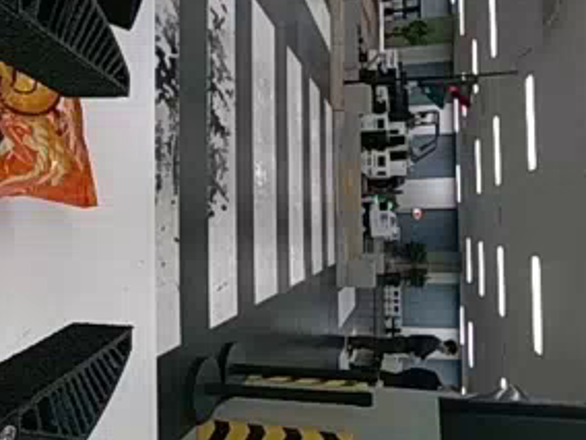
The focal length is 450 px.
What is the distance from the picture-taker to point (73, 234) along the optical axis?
0.469 metres

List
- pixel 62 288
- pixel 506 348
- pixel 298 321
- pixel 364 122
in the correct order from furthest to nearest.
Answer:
pixel 364 122 > pixel 506 348 > pixel 298 321 > pixel 62 288

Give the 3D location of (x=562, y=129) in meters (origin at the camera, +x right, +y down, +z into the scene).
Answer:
(2.884, -0.974, 4.742)

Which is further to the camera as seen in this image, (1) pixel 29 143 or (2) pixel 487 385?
(2) pixel 487 385

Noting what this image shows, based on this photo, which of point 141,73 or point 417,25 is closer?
point 141,73

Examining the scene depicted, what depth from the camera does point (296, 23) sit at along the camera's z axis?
4.433m

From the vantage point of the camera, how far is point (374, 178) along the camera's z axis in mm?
9756

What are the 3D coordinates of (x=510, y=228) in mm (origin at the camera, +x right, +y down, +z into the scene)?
(3519, 132, 7222)

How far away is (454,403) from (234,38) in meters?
2.439

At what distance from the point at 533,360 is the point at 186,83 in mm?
5872

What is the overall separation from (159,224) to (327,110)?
14.196 feet

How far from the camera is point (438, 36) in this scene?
12377 mm

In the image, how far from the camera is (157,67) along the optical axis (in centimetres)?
199.5

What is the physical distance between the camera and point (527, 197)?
615.5cm

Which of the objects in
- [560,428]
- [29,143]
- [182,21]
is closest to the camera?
[29,143]

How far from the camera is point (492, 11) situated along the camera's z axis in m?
7.960

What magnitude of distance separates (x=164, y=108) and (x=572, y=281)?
438.3cm

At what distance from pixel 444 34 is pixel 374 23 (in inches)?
160.90

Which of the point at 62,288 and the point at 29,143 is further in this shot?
the point at 62,288

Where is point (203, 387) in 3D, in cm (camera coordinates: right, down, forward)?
(-45.6, 84.9, 229.2)

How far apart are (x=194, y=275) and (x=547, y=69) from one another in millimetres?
4952

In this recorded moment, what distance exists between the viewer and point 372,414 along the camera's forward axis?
8.001ft

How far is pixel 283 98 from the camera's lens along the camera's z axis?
12.954 ft
